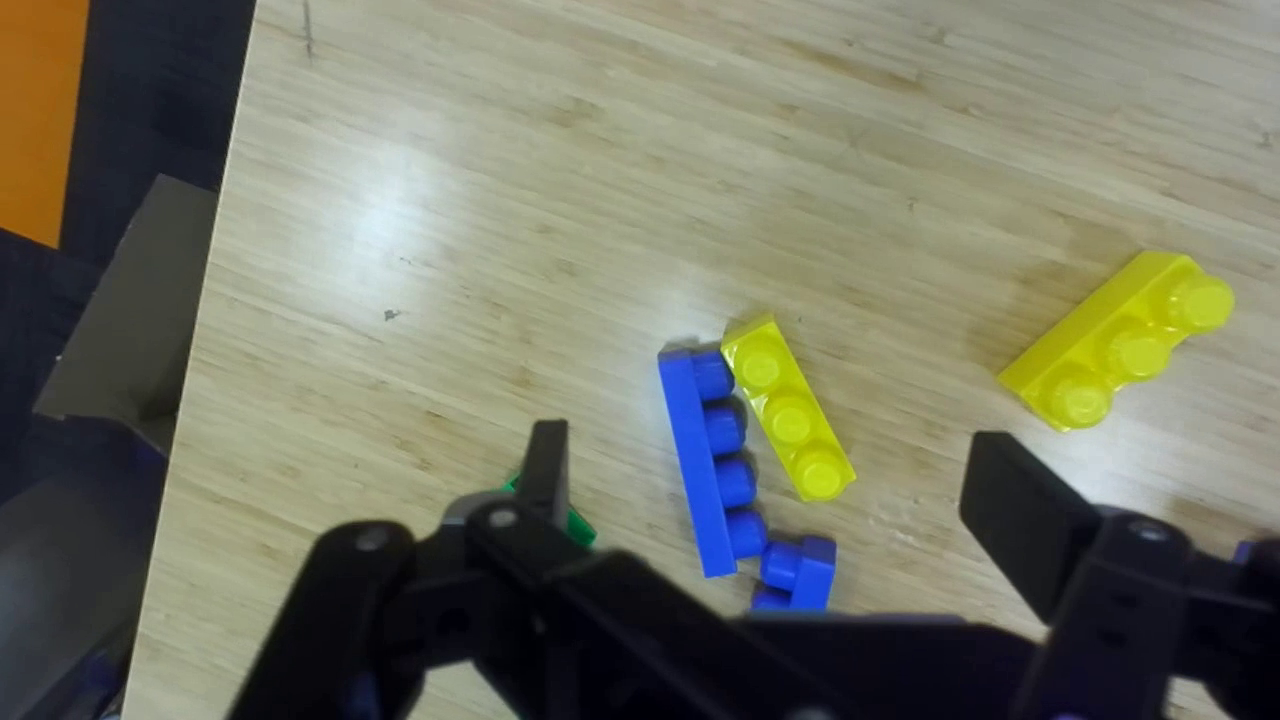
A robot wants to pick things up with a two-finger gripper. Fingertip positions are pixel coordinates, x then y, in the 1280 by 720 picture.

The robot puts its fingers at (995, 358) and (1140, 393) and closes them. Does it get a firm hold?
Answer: Yes

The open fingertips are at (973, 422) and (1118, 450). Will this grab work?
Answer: No

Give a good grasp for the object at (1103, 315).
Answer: [[1064, 296], [1153, 389]]

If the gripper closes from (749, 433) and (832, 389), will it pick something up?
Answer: Yes

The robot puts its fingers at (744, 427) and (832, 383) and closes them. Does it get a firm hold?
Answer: Yes

